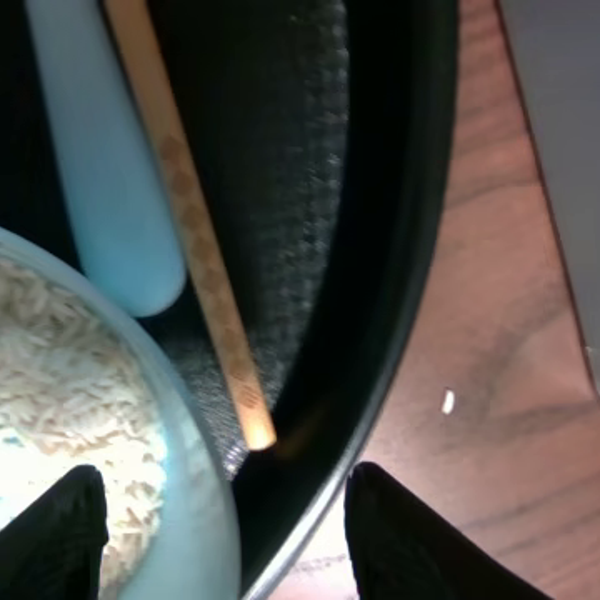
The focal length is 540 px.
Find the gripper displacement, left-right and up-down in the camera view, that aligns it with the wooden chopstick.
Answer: Right 4 mm and up 5 mm
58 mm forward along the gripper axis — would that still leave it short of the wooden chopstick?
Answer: No
